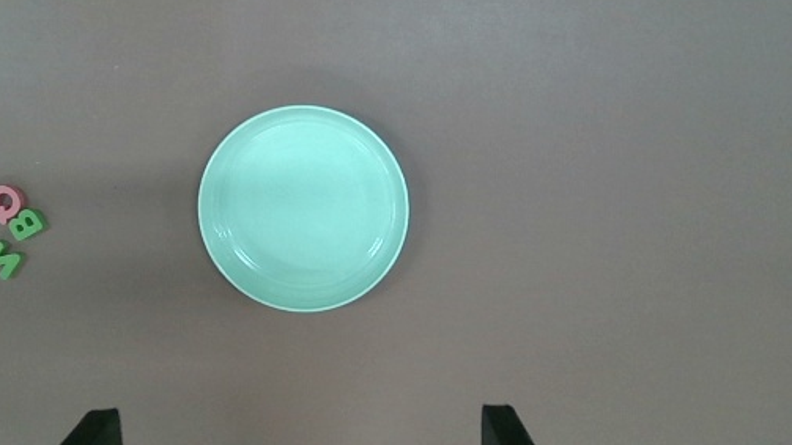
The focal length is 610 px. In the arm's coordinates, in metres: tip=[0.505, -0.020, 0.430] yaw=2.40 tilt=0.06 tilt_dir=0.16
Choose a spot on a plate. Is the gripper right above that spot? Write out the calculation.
Plate: pixel (301, 192)
Spot straight below the gripper: (342, 186)
Gap right in the image ≈ -0.039 m
Gap up in the image ≈ -0.006 m
Image right, in the arm's axes = (cos(yaw), sin(yaw)) = (cos(2.40), sin(2.40)) = (-0.737, 0.675)
Image up, in the arm's axes = (-sin(yaw), cos(yaw)) = (-0.675, -0.737)
Move = gap right × image right + gap up × image up = -0.039 × (-0.737, 0.675) + (-0.006) × (-0.675, -0.737) = (0.033, -0.022) m
New position = tip + move = (0.505, -0.020) + (0.033, -0.022) = (0.538, -0.042) m
Length of the move = √(0.033² + (-0.022)²) = 0.040 m
Lined up (within 0.02 m)? 0.040 ≥ 0.02, so no
